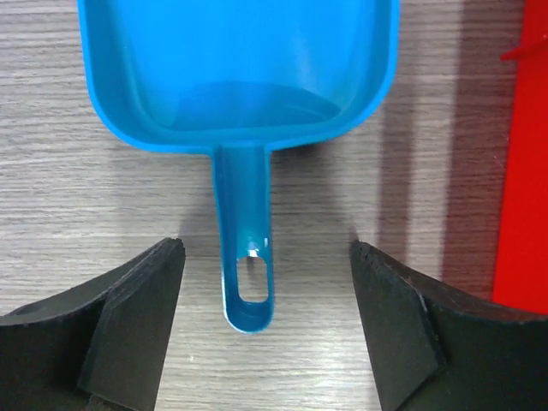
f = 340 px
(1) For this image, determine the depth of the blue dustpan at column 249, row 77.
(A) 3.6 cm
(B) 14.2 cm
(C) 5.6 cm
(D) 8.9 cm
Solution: B
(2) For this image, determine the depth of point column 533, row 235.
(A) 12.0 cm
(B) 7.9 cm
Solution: A
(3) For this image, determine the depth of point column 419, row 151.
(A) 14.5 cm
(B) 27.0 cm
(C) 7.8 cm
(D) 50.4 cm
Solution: A
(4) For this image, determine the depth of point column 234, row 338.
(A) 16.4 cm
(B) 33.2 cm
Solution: A
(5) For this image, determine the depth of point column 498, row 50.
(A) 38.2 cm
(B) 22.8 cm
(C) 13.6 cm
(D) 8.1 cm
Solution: C
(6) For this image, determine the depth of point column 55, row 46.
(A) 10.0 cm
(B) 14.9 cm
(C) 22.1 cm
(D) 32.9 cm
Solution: B
